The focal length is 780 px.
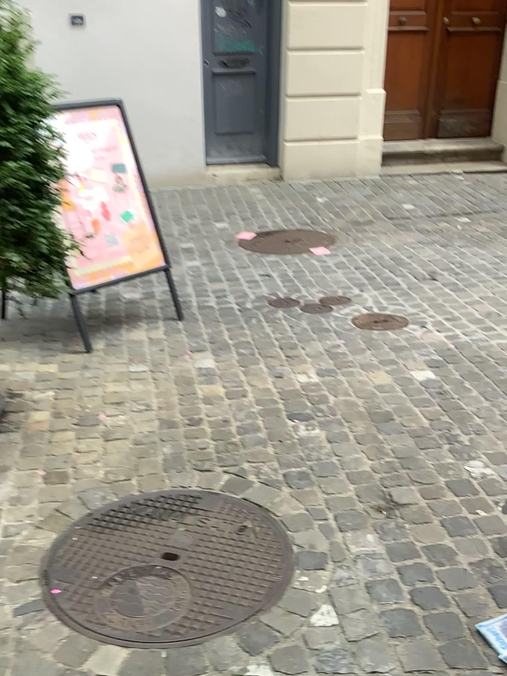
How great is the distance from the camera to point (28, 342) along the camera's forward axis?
406cm

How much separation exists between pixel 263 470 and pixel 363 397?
715mm

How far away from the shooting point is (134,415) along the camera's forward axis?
320 cm

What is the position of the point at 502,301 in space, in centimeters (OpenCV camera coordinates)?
(140, -20, 442)

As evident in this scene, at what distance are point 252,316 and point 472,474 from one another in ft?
6.17

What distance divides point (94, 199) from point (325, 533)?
211 cm

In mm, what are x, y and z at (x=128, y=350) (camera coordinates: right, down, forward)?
(-628, 59, 3919)

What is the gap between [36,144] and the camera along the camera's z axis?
101 inches

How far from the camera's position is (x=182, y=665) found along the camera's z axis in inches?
74.3

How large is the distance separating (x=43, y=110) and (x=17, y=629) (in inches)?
64.4

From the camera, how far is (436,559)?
2259mm

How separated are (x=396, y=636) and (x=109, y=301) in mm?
3003

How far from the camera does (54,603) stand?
2.10 metres

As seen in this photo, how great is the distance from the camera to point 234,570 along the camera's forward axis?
2.25 m

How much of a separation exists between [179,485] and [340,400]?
0.88 m

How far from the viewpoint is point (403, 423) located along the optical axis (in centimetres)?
307

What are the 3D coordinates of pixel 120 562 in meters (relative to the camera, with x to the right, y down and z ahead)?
(-0.39, 0.66, 2.29)

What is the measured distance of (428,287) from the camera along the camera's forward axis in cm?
471
